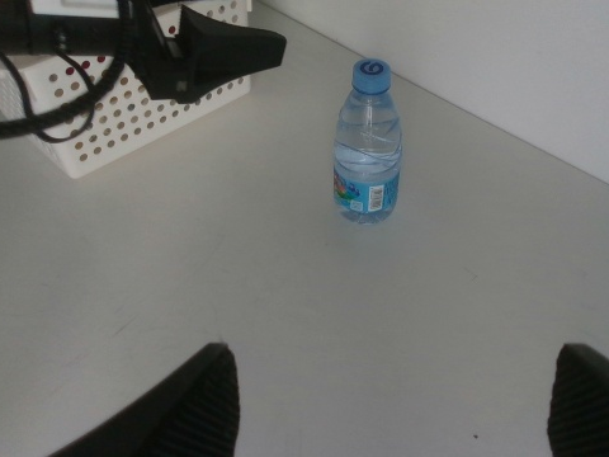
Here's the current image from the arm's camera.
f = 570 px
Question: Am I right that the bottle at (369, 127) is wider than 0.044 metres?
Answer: yes

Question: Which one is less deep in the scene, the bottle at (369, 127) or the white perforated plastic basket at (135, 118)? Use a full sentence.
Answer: Between the bottle at (369, 127) and the white perforated plastic basket at (135, 118), the one that comes first in depth is the bottle.

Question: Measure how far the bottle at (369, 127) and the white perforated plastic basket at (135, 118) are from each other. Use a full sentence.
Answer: Going straight from the bottle at (369, 127) to the white perforated plastic basket at (135, 118) covers 10.4 inches.

